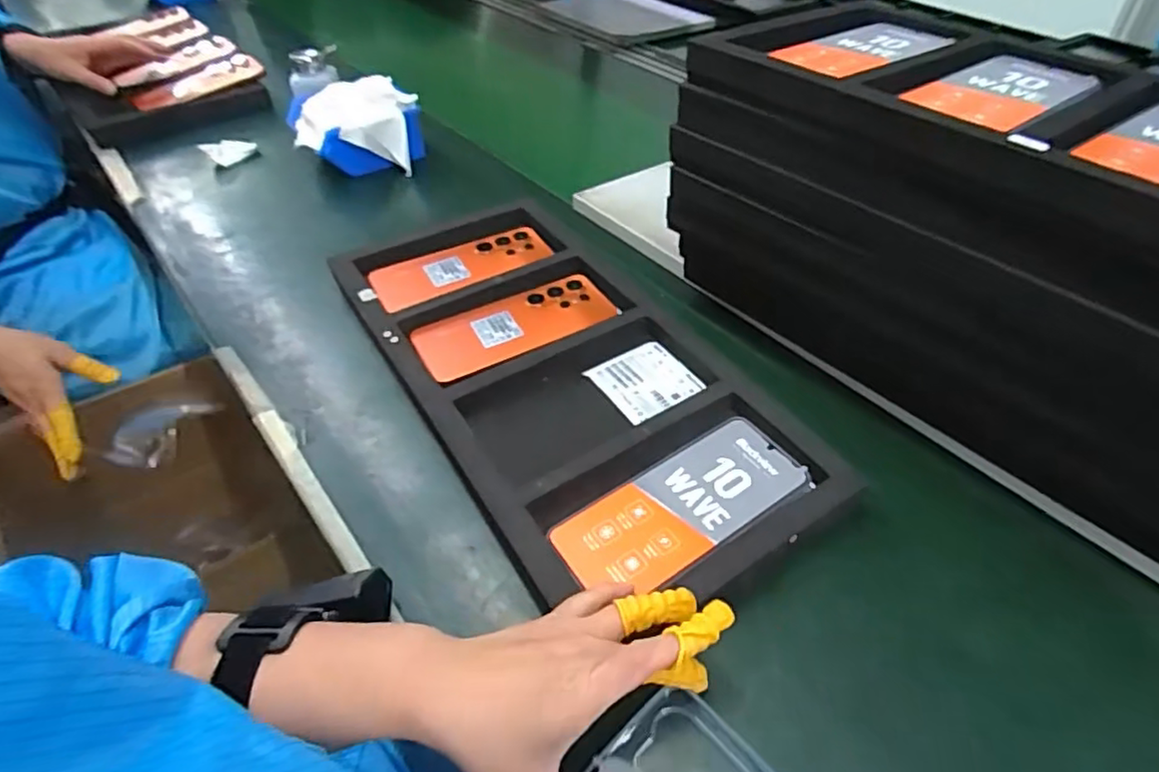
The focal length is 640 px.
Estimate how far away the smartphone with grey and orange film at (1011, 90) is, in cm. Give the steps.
Edge pixels: (899, 99), (1099, 81)
Actual size across the view ≈ 13.7 cm
Size in the image = √((1099 − 899)² + (99 − 81)²) = 201 px
Distance from the camera = focal length × actual size ÷ size in the image = 640 × 13.7 ÷ 201 = 43.6 cm
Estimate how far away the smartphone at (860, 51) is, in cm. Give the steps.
Edge pixels: (768, 55), (954, 38)
Actual size across the view ≈ 14.6 cm
Size in the image = √((954 − 768)² + (55 − 38)²) = 187 px
Distance from the camera = focal length × actual size ÷ size in the image = 640 × 14.6 ÷ 187 = 50.0 cm
